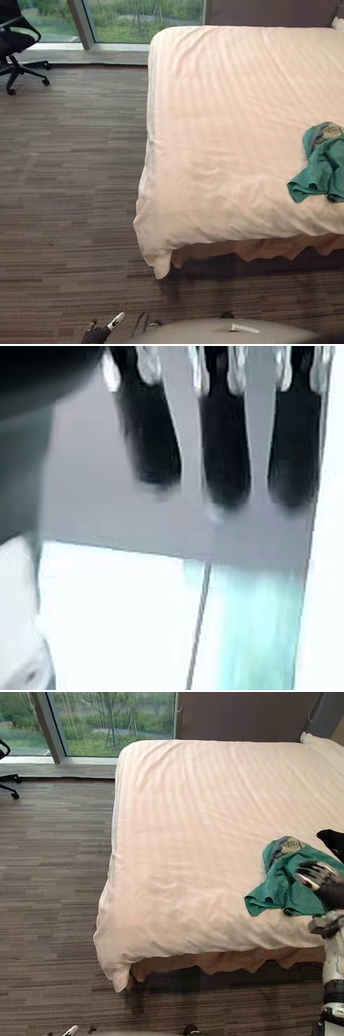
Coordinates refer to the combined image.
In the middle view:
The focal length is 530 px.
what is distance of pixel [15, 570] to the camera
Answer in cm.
I'd say 8.8 centimetres.
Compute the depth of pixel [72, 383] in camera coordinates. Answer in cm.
6.9 centimetres from the camera.
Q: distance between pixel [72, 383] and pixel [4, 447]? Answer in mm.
~12 millimetres
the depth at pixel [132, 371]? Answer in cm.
Approximately 13.6 centimetres.
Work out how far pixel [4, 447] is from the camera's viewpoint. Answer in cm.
It's roughly 7.1 centimetres from the lens.
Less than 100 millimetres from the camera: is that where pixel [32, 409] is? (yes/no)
Yes.
